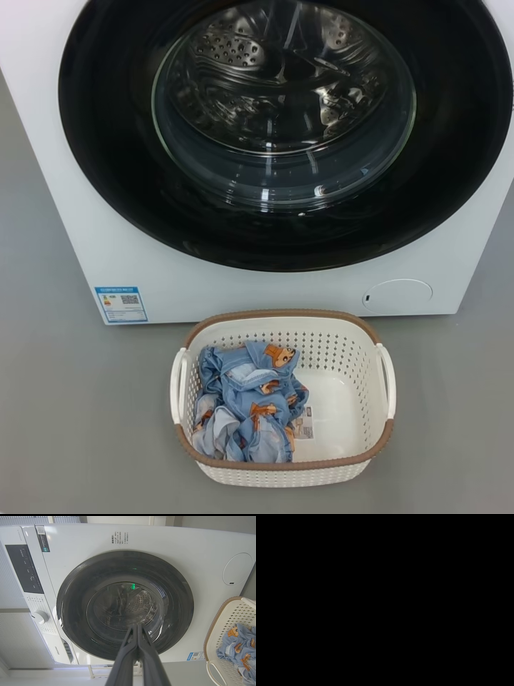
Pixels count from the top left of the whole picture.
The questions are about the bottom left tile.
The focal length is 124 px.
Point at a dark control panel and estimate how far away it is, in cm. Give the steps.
Location: (24, 569)
Edge pixels: (16, 544), (33, 592)
Size in the image = sqrt((33 - 16)^2 + (592 - 544)^2) = 51 px
Actual size ≈ 14.4 cm
Depth = focal length * actual size / size in the image = 124 * 14.4 / 51 = 35.0 cm
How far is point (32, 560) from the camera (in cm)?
34.0
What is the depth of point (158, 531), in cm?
31.9
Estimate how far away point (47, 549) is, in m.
0.327
